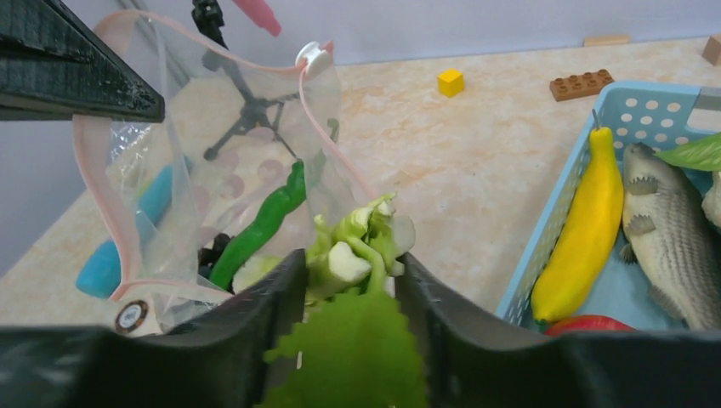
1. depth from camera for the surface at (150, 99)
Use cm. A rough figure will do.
18 centimeters
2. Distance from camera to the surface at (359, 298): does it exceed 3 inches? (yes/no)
Yes
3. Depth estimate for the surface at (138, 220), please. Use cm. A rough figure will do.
19 centimeters
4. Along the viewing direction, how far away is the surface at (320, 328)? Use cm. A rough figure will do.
12 centimeters
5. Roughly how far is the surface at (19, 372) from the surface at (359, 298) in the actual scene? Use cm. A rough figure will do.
10 centimeters
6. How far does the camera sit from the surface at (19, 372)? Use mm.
31 millimeters
